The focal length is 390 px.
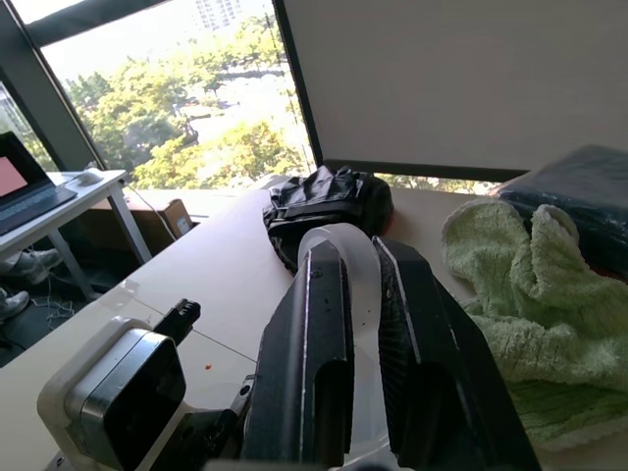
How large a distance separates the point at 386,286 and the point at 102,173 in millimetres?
1360

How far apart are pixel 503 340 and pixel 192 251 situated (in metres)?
0.545

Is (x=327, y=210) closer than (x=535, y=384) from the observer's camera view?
No

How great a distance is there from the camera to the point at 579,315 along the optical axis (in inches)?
13.14

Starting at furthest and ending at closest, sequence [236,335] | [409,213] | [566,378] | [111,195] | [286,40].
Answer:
[111,195], [286,40], [409,213], [236,335], [566,378]

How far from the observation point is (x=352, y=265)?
0.299ft

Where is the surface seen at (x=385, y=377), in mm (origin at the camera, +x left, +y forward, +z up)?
(-15, 74, -27)

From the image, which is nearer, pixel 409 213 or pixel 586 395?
pixel 586 395

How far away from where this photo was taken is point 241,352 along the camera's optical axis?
468 millimetres

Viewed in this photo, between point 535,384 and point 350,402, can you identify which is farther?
point 535,384

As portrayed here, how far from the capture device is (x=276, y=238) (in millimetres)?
537

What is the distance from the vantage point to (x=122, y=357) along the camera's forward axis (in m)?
0.147

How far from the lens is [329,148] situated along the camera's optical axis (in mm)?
876

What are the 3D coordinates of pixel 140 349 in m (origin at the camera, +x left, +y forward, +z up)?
(0.062, 0.149, -0.043)

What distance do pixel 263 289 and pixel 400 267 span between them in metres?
0.494

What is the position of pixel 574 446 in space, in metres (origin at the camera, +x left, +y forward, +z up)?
(-0.197, 0.282, -0.153)

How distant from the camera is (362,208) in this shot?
0.522 meters

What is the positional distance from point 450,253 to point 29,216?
1128mm

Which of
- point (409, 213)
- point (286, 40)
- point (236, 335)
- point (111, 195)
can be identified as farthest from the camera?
point (111, 195)

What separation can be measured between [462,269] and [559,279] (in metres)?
0.097

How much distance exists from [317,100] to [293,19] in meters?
0.162

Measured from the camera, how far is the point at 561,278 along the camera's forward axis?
1.112 ft

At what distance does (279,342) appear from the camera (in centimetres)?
6.6
